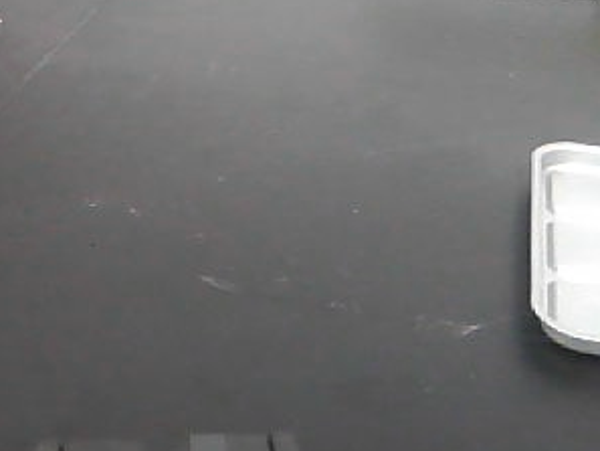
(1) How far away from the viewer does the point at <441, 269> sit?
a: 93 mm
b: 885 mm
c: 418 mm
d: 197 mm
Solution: c: 418 mm
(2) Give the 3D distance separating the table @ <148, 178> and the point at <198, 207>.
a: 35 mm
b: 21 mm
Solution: a: 35 mm
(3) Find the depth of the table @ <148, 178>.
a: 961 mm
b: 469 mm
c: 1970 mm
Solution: b: 469 mm
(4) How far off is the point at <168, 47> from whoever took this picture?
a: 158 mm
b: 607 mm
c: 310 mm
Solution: b: 607 mm
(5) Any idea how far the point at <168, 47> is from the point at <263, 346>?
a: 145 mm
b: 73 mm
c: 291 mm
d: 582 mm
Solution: c: 291 mm
